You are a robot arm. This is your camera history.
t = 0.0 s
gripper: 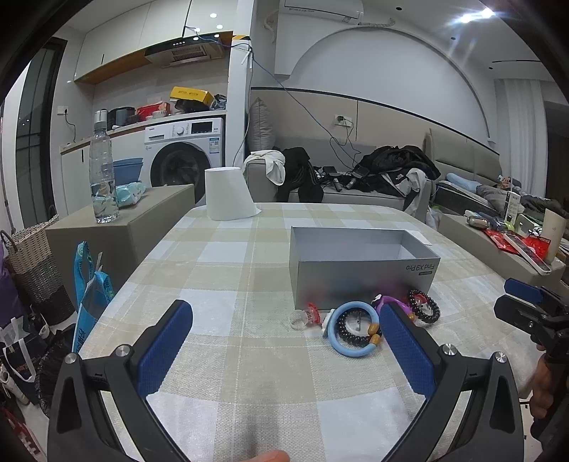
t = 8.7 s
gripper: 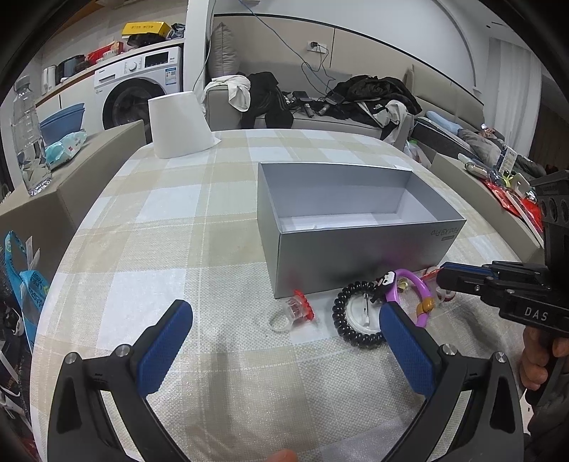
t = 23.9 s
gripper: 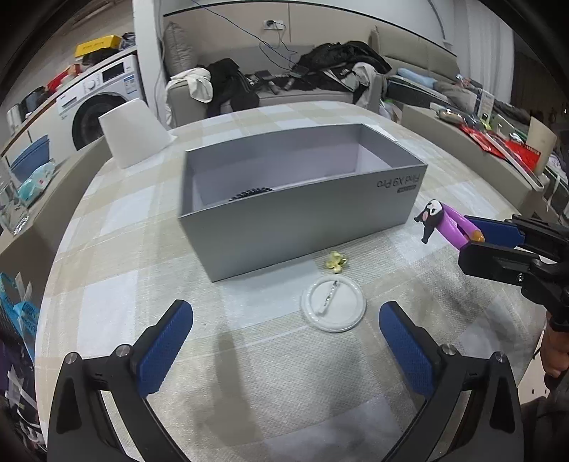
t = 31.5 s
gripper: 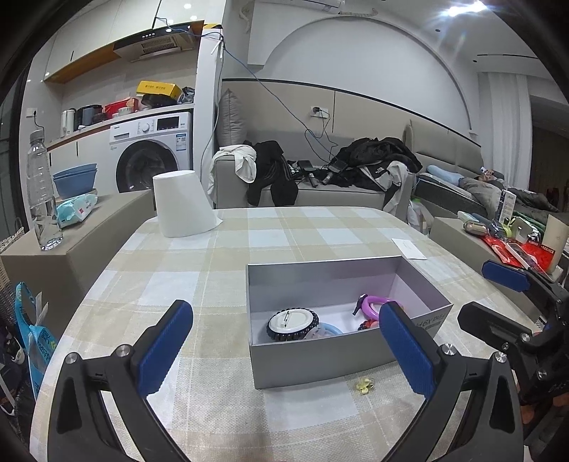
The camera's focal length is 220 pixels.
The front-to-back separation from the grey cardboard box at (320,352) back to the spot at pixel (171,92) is 36.3in.
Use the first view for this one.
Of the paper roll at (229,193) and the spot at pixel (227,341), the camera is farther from the paper roll at (229,193).
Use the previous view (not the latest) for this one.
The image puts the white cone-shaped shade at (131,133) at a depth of 11.2in.
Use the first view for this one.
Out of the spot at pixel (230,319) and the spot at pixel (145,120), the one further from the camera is the spot at pixel (145,120).
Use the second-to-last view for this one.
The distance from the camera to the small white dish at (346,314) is 5.2in.
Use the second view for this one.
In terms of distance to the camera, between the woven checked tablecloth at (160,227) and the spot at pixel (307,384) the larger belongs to the woven checked tablecloth at (160,227).
